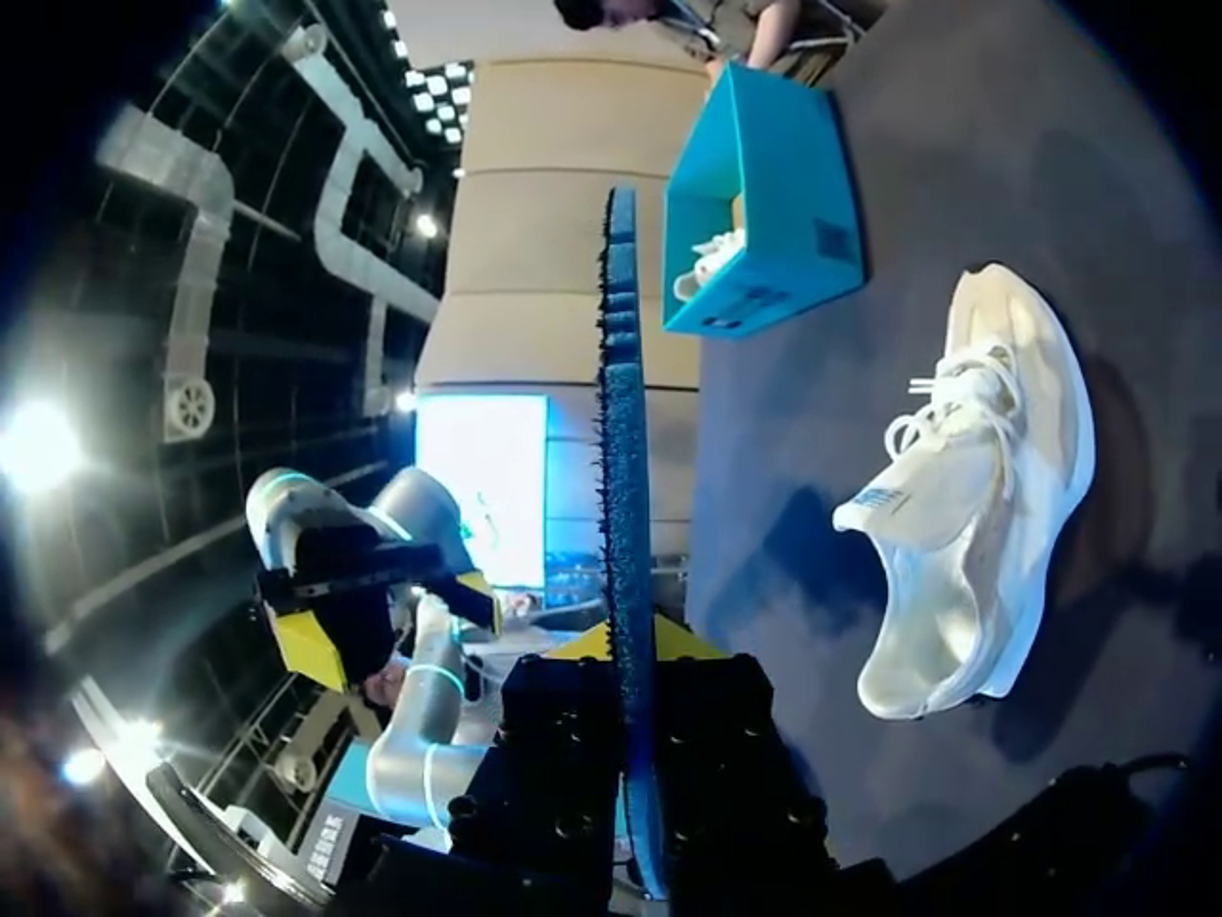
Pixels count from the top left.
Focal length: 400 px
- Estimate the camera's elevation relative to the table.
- 28.3 cm
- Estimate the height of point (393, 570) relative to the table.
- 40.7 cm
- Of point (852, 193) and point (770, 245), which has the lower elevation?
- point (852, 193)
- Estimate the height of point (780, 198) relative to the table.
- 10.2 cm
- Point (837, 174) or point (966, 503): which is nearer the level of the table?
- point (837, 174)
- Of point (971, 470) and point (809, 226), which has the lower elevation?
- point (809, 226)
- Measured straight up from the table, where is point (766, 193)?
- 11.8 cm
